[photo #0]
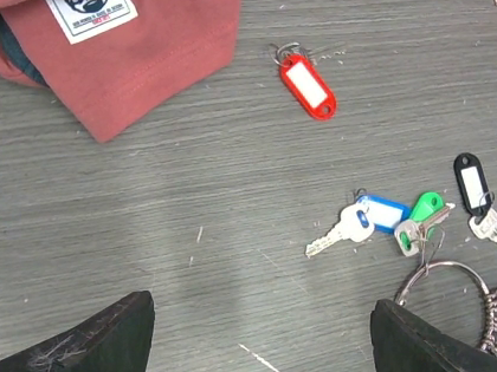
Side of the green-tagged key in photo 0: right.
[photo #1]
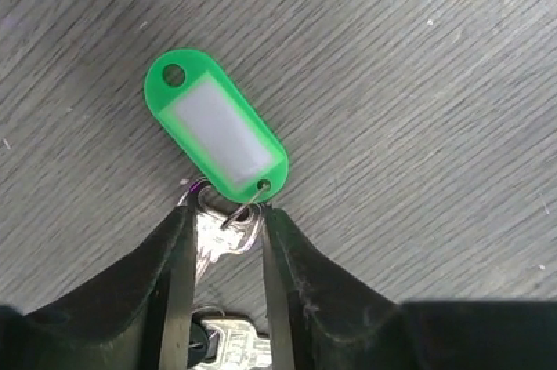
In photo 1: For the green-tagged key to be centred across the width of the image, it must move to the right.
